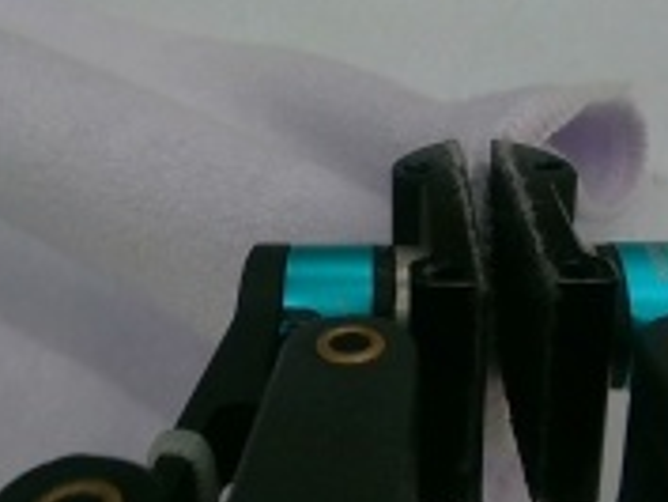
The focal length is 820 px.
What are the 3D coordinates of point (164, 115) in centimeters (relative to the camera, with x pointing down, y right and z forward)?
(-2.8, -3.5, 17.0)

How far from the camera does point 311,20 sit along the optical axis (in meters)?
0.24

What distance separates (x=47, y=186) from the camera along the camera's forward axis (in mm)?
171

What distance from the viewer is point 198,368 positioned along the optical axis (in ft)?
0.60

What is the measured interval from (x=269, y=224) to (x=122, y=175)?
0.03 meters

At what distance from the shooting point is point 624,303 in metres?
0.08

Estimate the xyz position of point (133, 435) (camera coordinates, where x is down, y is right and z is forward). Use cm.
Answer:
(3.8, -4.1, 17.9)

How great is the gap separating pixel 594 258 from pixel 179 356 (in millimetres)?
125

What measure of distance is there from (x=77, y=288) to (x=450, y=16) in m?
0.12

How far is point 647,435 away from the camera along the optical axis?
0.07 metres

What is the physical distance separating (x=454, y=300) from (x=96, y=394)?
126 mm

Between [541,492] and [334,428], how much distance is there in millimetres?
33

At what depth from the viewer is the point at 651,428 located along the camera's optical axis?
0.07 metres

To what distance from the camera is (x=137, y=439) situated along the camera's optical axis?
0.18 m

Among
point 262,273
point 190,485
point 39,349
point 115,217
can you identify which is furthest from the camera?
point 39,349

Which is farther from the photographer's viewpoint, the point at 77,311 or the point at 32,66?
the point at 77,311

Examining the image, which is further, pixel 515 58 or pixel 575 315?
pixel 515 58

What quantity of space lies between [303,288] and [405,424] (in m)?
0.03

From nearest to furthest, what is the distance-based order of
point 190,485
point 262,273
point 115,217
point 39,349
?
1. point 190,485
2. point 262,273
3. point 115,217
4. point 39,349

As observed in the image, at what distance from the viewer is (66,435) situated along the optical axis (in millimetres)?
183

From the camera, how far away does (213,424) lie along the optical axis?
0.07 metres

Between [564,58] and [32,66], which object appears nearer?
[32,66]

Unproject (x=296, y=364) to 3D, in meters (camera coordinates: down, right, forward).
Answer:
(0.009, -0.003, 0.070)
